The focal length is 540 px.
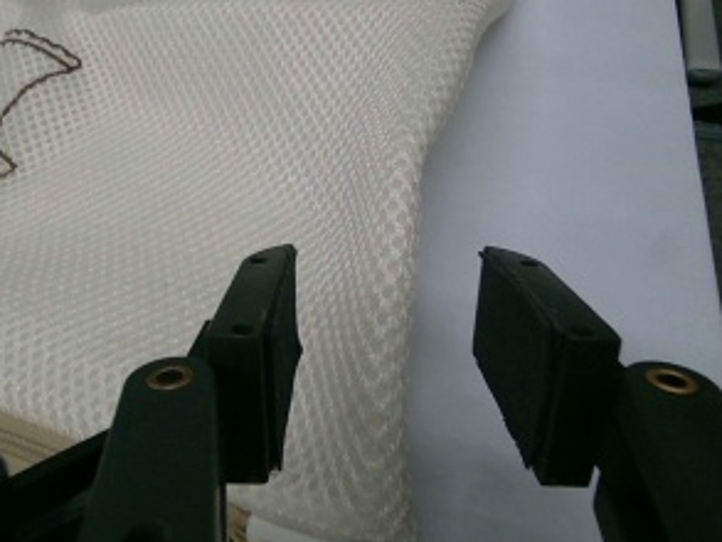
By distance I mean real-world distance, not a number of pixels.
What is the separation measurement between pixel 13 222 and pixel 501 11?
8.01 inches

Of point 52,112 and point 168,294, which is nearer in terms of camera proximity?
point 168,294

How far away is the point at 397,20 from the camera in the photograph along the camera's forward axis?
0.189m

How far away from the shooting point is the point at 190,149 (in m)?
0.201

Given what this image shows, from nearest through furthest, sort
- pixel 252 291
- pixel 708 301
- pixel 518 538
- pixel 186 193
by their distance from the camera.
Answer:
pixel 252 291
pixel 518 538
pixel 708 301
pixel 186 193

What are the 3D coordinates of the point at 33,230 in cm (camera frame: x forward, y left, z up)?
(18.0, 11.3, 1.4)

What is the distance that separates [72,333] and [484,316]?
0.117 m

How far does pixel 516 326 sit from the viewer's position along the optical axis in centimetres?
8.7

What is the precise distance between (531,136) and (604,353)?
0.136m

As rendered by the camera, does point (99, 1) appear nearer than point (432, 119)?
No

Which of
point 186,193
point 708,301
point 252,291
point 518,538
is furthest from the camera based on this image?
point 186,193

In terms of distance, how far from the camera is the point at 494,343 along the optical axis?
0.096 metres

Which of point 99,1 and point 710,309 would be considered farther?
point 99,1

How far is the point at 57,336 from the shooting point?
0.149m

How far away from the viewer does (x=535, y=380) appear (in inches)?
3.15

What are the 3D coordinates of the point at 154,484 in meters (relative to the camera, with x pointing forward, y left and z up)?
(0.052, 0.020, -0.021)

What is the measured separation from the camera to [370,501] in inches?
4.46

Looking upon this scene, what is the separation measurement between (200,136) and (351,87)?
0.062m

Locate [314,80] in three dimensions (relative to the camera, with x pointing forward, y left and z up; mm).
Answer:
(192, 17, 69)

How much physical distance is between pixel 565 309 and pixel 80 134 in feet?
0.633

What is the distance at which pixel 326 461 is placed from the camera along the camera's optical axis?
122 mm

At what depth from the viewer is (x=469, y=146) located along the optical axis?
0.192 m

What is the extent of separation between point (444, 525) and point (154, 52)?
0.643 ft
